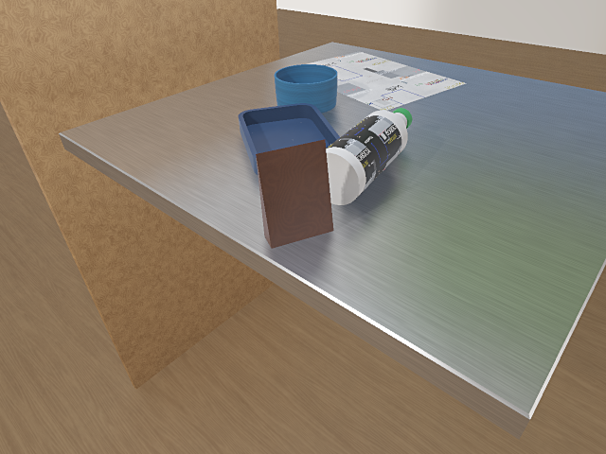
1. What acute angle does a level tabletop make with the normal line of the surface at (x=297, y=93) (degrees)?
approx. 1°
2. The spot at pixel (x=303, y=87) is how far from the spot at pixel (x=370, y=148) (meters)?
approx. 0.25 metres
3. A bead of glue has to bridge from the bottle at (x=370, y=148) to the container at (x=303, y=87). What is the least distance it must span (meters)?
approx. 0.13 metres
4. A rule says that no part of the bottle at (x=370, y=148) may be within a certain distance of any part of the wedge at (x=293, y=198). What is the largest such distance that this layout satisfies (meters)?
approx. 0.03 metres
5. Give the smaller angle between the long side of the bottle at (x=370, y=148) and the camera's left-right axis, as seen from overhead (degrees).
approx. 57°
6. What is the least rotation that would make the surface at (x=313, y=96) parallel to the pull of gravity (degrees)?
approx. 1°
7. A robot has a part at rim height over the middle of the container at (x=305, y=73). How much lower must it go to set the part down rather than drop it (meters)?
approx. 0.05 metres
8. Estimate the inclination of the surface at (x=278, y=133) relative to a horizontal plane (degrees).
approx. 0°
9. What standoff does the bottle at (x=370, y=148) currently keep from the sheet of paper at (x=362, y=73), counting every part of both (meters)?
approx. 0.10 metres
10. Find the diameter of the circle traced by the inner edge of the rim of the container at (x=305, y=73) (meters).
approx. 0.10 metres
